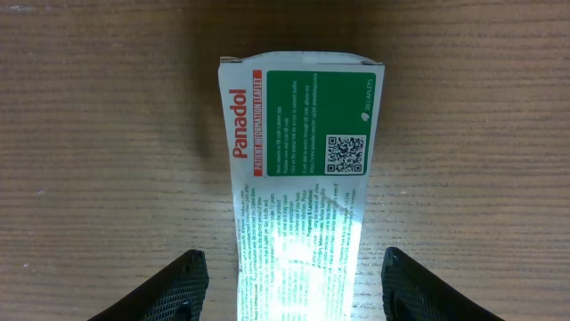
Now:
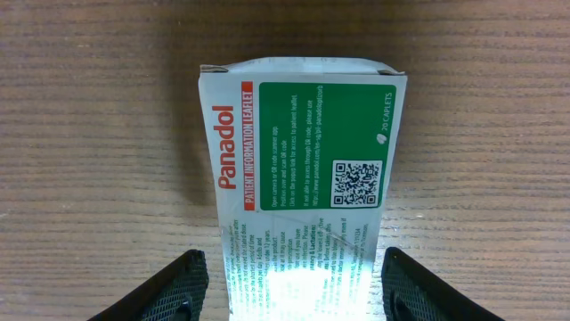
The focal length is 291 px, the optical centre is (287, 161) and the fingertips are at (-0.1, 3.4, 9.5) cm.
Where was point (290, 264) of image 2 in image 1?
[291, 223]
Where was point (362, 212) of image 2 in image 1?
[350, 179]
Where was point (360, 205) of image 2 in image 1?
[349, 172]
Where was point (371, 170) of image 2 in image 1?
[357, 143]
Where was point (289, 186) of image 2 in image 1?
[291, 156]
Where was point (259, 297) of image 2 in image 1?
[265, 253]
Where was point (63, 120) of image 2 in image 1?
[97, 109]
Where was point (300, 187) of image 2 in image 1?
[300, 157]
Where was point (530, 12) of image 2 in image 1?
[488, 18]
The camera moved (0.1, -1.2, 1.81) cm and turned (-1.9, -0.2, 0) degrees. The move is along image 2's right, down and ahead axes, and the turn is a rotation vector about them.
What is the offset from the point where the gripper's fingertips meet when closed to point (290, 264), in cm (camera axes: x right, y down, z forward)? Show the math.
Same point in image 1: (291, 223)
Lens distortion: small
Corrected for the turn = (291, 223) rotated by (1.9, 0.2, 0) degrees = (292, 213)
Disparity in y = 213 - 264 = -51 px
Pixels from centre = 213 - 161 = 52 px
Depth = (focal length × move down - pixels from centre × move ahead) / disparity = (291 × (-1.2) - 52 × 1.81) / (-51) = (-349.2 - 94.12) / (-51) = -443.32 / (-51) = 8.7 cm
Right of the camera = (x - centre x) × depth / focal length = (290 - 287) × 8.7 / 291 = 0.1 cm
Down from the camera = (y - centre y) × depth / focal length = (264 - 161) × 8.7 / 291 = 3.1 cm
From the fingertips = (right, down, depth) - fingertips = (0.1, 3.1, 8.7) - (-0.1, 3.4, 9.5) = (0.2, -0.3, -0.8) cm
Between the fingers? yes
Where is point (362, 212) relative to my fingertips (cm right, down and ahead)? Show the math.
Same point in image 1: (350, 179)
Lens distortion: small
Corrected for the turn = (350, 179) rotated by (1.9, 0.2, 0) degrees = (351, 169)
Disparity in y = 169 - 212 = -43 px
Pixels from centre = 169 - 161 = 8 px
Depth = (focal length × move down - pixels from centre × move ahead) / disparity = (291 × (-1.2) - 8 × 1.81) / (-43) = (-349.2 - 14.48) / (-43) = -363.68 / (-43) = 8.5 cm
Right of the camera = (x - centre x) × depth / focal length = (362 - 287) × 8.5 / 291 = 2.2 cm
Down from the camera = (y - centre y) × depth / focal length = (212 - 161) × 8.5 / 291 = 1.5 cm
From the fingertips = (right, down, depth) - fingertips = (2.2, 1.5, 8.5) - (-0.1, 3.4, 9.5) = (2.3, -1.9, -1.0) cm
Between the fingers? no
